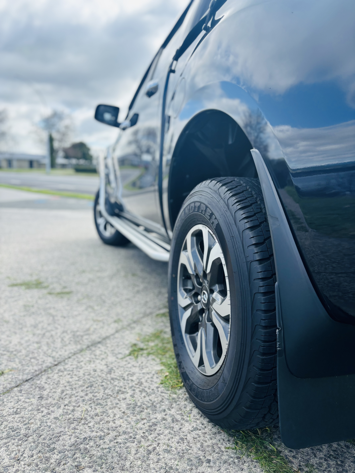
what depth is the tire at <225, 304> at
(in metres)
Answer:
roughly 1.56m
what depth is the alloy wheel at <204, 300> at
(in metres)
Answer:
roughly 1.71m
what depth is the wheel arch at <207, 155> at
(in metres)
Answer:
roughly 2.01m
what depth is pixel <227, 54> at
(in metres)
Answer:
roughly 1.58m
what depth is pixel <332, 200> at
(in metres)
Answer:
roughly 1.29m
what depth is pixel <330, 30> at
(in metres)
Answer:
roughly 1.27m
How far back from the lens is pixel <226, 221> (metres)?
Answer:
roughly 1.54m
